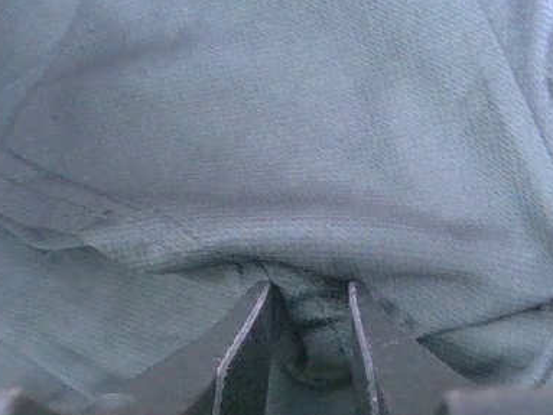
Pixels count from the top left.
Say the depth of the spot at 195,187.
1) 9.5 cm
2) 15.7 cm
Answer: 2
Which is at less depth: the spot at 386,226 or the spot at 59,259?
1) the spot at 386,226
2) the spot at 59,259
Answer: 1
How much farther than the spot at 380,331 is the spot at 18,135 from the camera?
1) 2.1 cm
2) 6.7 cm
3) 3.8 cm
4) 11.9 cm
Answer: 2
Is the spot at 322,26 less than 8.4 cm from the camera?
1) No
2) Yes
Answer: 1
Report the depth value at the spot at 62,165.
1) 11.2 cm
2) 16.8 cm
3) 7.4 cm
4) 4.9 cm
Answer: 2
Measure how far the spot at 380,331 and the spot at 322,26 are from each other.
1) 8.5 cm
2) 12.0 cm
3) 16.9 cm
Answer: 1
